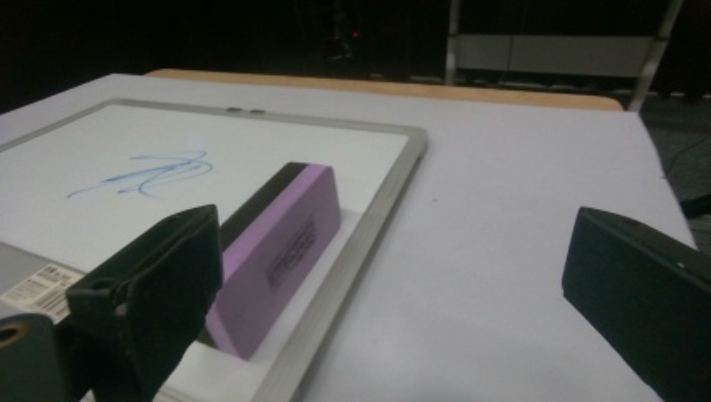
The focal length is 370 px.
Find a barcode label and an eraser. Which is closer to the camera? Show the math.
Barcode label: at (36, 297), depth: about 20.9 cm
Eraser: at (277, 233), depth: about 18.3 cm
Comparison: 18.3 < 20.9
Closer: eraser
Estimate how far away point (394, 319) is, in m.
0.197
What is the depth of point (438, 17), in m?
1.762
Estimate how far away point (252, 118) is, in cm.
40.8
